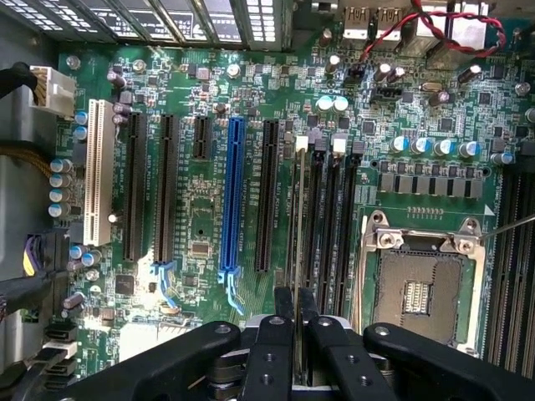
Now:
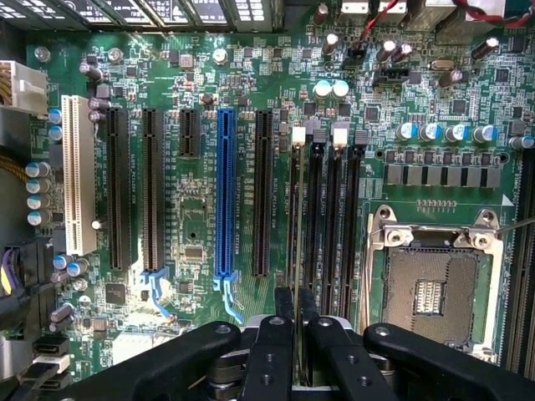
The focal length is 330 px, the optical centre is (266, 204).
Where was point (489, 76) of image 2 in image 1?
[473, 98]
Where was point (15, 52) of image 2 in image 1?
[49, 59]
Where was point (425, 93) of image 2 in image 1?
[416, 111]
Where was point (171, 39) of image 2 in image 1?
[190, 54]
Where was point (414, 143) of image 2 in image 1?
[405, 155]
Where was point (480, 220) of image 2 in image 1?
[464, 227]
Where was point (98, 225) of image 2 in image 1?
[114, 219]
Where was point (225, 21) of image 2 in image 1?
[239, 40]
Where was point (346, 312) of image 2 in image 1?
[340, 310]
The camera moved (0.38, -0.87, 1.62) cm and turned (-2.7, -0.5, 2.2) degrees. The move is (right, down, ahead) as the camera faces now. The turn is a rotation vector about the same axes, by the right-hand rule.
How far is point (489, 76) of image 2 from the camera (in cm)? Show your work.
Same point in image 1: (473, 98)
Lens distortion: small
Without the rotation = (473, 98) rotated by (2.7, 0.5, -2.2) degrees = (476, 72)
Parallax in x = 476 − 489 = -13 px
Pixels from centre = 476 − 266 = 210 px
Depth = (focal length × move right − pixels from centre × move ahead) ÷ parallax = (330 × 0.38 − 210 × 1.62) ÷ (-13) = (125.4 − 340.2) ÷ (-13) = -214.8 ÷ (-13) = 16.5 cm
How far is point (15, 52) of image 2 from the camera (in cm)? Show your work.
Same point in image 1: (49, 59)
Lens distortion: small
Without the rotation = (49, 59) rotated by (2.7, 0.5, -2.2) degrees = (43, 50)
Parallax in x = 43 − 15 = 28 px
Pixels from centre = 43 − 266 = -223 px
Depth = (focal length × move right − pixels from centre × move ahead) ÷ parallax = (330 × 0.38 − (-223) × 1.62) ÷ 28 = (125.4 − (-361.26)) ÷ 28 = 486.66 ÷ 28 = 17.4 cm
